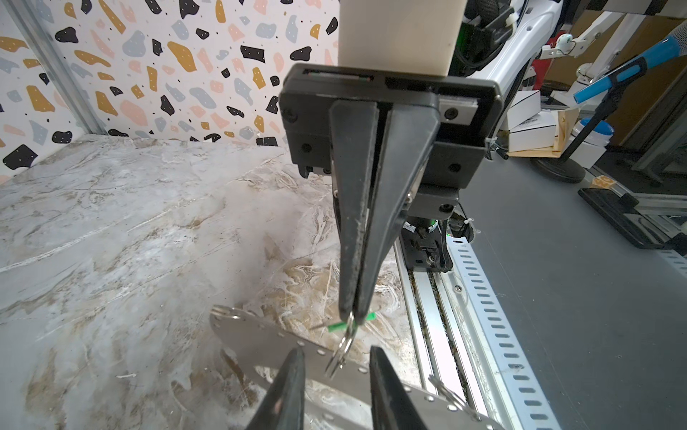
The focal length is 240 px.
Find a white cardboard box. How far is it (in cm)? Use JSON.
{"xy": [533, 135], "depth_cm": 60.8}
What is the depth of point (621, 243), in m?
0.442
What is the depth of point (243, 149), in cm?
58.5
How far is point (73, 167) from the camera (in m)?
0.488
